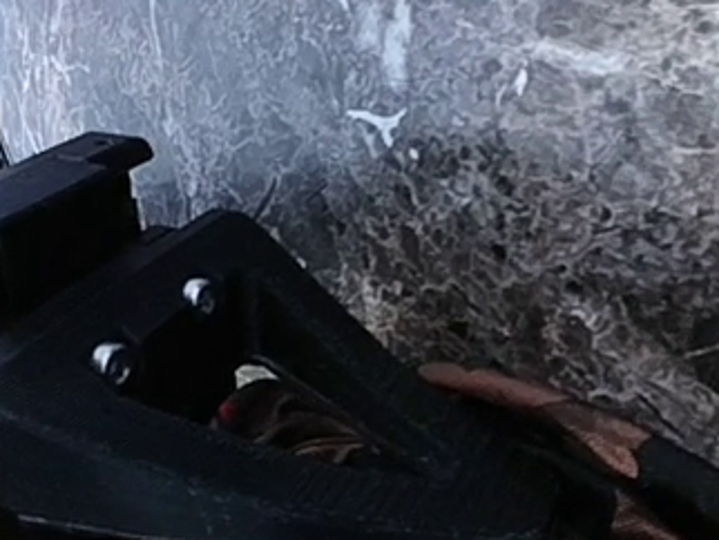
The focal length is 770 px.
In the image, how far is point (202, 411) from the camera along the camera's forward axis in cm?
12.3

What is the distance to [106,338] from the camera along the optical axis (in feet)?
0.35

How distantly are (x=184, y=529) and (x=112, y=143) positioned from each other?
0.07 m

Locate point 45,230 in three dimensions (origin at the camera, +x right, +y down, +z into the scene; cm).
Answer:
(-5.2, -0.7, 11.9)

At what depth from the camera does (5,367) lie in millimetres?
95

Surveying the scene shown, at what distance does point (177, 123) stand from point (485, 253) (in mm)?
135

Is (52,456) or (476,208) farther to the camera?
(476,208)

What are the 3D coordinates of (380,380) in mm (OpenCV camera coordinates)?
(3, 16, 111)

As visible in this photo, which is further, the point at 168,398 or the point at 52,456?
the point at 168,398

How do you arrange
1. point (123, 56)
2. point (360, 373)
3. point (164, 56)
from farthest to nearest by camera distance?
point (123, 56), point (164, 56), point (360, 373)

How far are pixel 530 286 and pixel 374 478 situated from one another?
39 mm

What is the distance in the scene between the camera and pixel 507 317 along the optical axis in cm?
11.9

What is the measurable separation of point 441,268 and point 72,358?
0.06m

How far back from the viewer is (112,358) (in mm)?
104

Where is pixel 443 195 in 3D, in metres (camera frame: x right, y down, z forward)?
(0.014, -0.013, 0.128)

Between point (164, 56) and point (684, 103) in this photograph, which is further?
point (164, 56)

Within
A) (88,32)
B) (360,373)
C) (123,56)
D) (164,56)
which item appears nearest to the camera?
(360,373)

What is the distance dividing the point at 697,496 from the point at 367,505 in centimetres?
4.1

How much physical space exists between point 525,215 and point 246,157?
0.10 meters

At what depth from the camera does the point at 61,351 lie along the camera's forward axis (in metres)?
0.10

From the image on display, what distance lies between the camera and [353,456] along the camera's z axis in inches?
4.36

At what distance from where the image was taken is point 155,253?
12.4 cm

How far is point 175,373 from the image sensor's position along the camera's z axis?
116 millimetres
